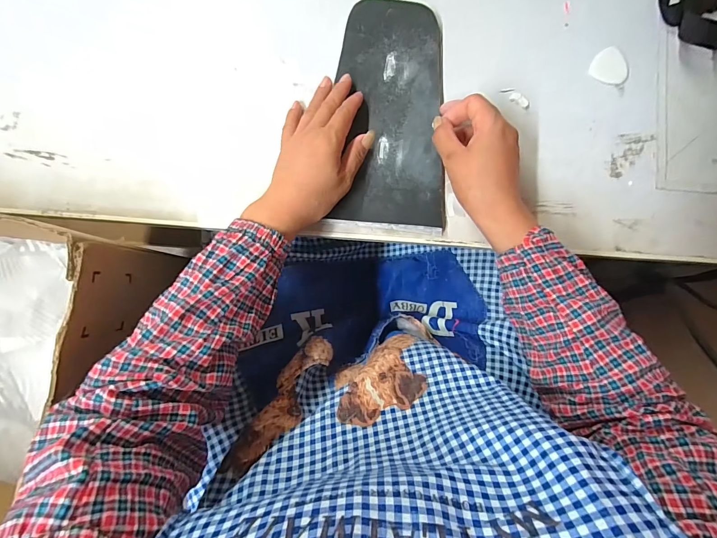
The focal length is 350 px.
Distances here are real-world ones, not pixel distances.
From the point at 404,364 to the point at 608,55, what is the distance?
0.415 meters

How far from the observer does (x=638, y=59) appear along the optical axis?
38.9cm

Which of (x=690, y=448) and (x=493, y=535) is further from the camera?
(x=690, y=448)

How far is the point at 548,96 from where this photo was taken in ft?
1.277

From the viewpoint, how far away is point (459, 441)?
0.266 m

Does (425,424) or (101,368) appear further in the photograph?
(425,424)

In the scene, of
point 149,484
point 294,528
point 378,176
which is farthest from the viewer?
point 378,176

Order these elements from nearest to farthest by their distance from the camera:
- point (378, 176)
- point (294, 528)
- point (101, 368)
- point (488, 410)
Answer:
point (294, 528)
point (101, 368)
point (488, 410)
point (378, 176)

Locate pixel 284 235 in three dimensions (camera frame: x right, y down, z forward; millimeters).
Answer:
(-67, -30, 323)

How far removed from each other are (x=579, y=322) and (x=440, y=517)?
188 millimetres

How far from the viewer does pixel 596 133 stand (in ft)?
1.278

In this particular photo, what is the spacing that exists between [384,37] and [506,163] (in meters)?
0.203

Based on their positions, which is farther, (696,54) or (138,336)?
(696,54)

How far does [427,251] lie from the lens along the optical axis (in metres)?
0.480

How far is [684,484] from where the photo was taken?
20.6 cm

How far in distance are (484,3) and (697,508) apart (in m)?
0.514

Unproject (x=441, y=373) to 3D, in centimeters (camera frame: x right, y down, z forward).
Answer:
(8.2, 10.3, 34.1)

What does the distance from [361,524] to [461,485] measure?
2.81 inches

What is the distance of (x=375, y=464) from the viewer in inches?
10.62

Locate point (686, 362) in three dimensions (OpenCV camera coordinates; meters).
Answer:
(0.967, 0.276, 1.005)

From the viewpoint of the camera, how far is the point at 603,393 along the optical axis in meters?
0.266

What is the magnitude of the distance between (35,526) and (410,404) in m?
0.256

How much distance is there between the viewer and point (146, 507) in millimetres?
212
